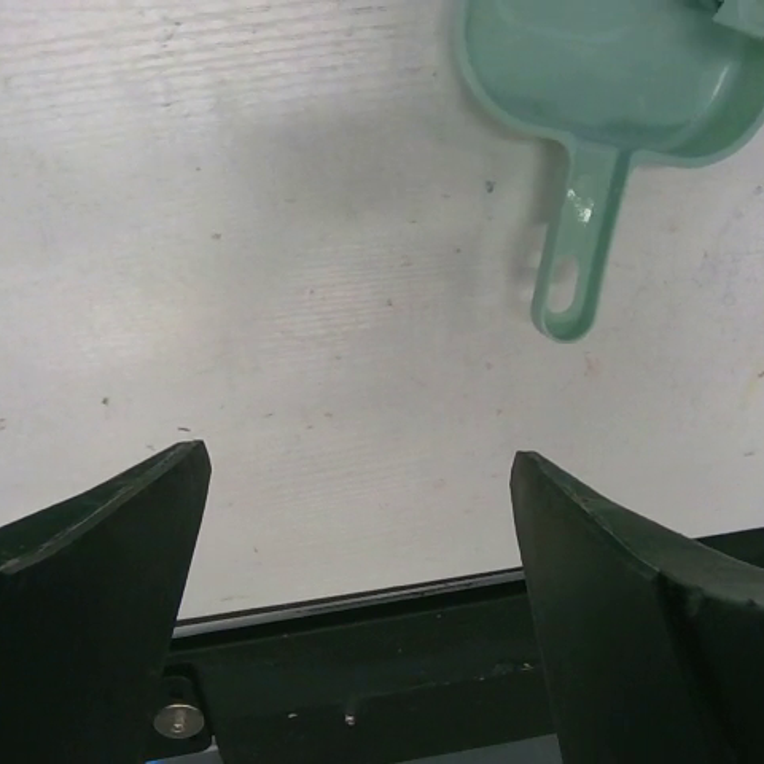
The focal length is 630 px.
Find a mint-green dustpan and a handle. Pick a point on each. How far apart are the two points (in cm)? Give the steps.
Mint-green dustpan: pixel (632, 83), depth: about 26.8 cm
Handle: pixel (597, 174), depth: about 26.2 cm
Gap across the image: about 4.6 cm
Depth gap = 26.8 - 26.2 = 0.6 cm
Distance = sqrt(gap across the image^2 + depth gap^2) = sqrt(4.6^2 + 0.6^2) = 4.6 cm
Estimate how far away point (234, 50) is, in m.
0.246
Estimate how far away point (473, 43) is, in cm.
25.5
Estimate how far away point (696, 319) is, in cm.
31.9
